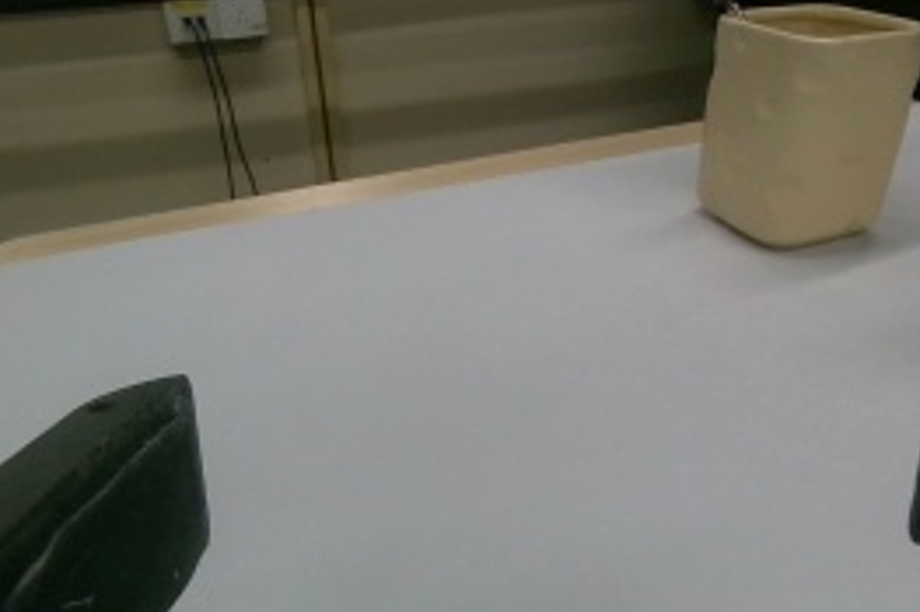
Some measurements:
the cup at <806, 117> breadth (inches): 4
